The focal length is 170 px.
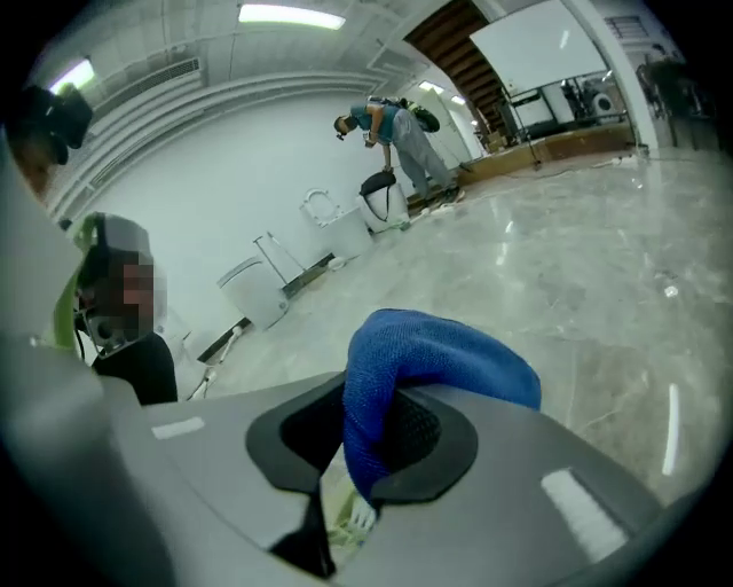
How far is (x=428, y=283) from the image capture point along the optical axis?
0.565 m

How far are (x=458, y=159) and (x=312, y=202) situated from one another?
3.600 meters

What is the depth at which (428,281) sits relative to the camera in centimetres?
57.6

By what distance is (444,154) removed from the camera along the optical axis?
323.0 cm

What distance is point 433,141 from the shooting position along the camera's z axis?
10.319 feet

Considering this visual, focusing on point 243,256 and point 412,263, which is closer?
point 412,263

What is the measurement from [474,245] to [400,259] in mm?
392

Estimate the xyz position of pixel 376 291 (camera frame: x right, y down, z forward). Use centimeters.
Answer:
(3.6, 1.8, 73.1)

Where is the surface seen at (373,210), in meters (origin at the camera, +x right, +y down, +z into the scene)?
(0.071, -0.891, 1.913)

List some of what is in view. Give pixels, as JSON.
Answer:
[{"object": "cloth", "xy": [431, 358]}]

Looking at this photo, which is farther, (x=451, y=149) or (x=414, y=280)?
(x=451, y=149)

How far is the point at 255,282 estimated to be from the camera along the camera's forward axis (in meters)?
1.055

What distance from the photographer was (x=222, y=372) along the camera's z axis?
0.889 m

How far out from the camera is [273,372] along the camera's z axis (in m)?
0.591

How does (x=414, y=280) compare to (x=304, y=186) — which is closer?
(x=414, y=280)

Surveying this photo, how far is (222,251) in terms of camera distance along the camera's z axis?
152.0 cm

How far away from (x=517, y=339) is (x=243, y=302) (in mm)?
1356

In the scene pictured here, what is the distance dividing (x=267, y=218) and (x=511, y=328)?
2221 millimetres
